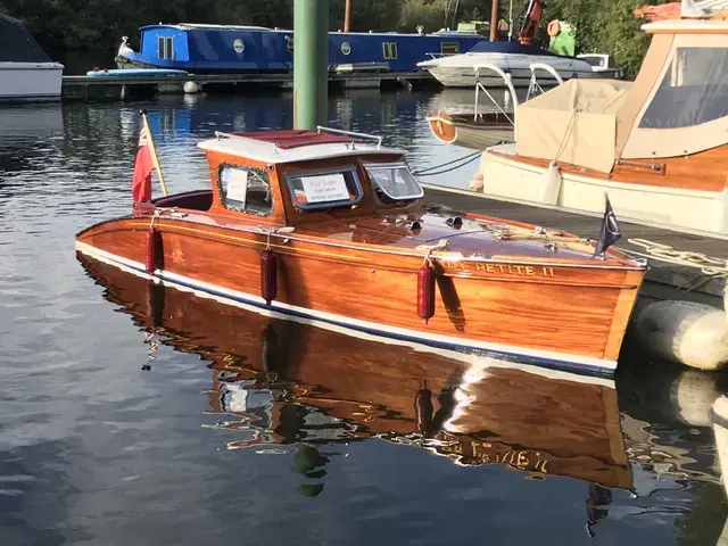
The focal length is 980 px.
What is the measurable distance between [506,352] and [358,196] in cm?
298

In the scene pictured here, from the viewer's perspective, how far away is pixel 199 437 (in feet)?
29.3

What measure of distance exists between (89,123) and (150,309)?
83.9 ft

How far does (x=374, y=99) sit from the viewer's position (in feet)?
164

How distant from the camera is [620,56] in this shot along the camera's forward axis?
39625 millimetres

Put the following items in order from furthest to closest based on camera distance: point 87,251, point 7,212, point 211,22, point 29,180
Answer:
point 211,22, point 29,180, point 7,212, point 87,251

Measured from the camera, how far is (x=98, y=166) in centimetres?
2602

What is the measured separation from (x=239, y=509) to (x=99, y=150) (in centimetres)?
2346

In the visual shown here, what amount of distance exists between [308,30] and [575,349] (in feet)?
29.2

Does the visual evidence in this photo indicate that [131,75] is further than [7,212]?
Yes

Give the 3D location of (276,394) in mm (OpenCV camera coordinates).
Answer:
(-897, 1249, 10062)

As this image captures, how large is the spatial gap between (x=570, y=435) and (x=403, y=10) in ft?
230

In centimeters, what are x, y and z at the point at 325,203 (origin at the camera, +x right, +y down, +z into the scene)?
(-47, -87, 1212)

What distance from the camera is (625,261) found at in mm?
9867

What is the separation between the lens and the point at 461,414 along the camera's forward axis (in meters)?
9.50

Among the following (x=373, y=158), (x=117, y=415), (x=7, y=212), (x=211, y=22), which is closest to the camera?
(x=117, y=415)

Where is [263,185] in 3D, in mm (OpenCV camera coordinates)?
(-1258, -1087, 12195)

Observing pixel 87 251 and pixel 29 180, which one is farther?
pixel 29 180

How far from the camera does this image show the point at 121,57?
53.4 metres

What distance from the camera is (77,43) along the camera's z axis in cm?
6569

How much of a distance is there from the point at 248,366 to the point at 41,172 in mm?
16062

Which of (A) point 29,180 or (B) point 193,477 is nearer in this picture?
(B) point 193,477

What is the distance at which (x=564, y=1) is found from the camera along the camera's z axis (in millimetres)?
49062
